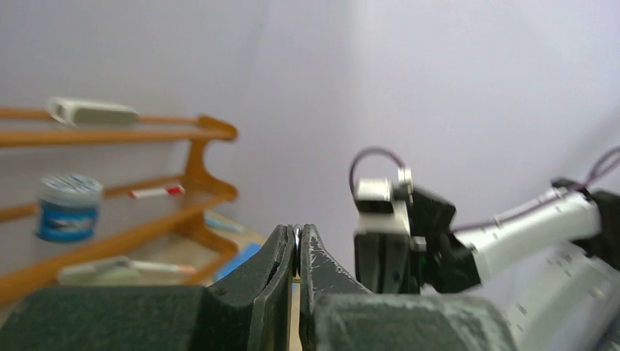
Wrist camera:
depth check: the spot at pixel (239,66) vs the spot at pixel (572,219), which is farther
Return JSON.
=> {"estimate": "spot at pixel (239,66)"}
dist the spot at pixel (391,148) to the spot at pixel (425,282)? I need it in meters. Return JSON.
=> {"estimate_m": 0.456}
Which one is more distant from the lens: the spot at pixel (427,65) or the spot at pixel (425,282)? Return JSON.
=> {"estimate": "spot at pixel (427,65)"}
Which is the more distant of the spot at pixel (95,184) and the spot at pixel (391,148)? Return JSON.
=> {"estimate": "spot at pixel (391,148)"}
Need depth of the spot at pixel (482,34) from the camera. I need it in meters. Return JSON.
=> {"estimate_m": 0.732}
Compute the norm of the vector from the spot at pixel (427,65) to the spot at pixel (482,34). I need it in meters. Return JSON.
=> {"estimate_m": 0.138}
